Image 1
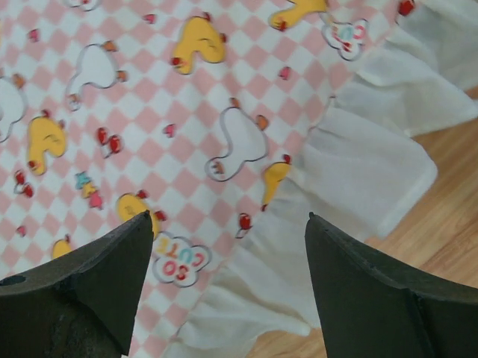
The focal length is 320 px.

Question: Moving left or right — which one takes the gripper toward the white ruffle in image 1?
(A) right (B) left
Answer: (A) right

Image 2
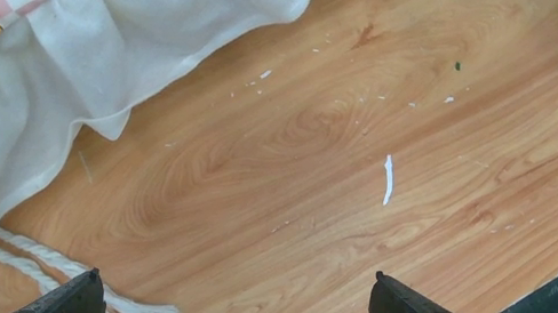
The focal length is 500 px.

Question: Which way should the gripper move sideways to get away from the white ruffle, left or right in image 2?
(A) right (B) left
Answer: (A) right

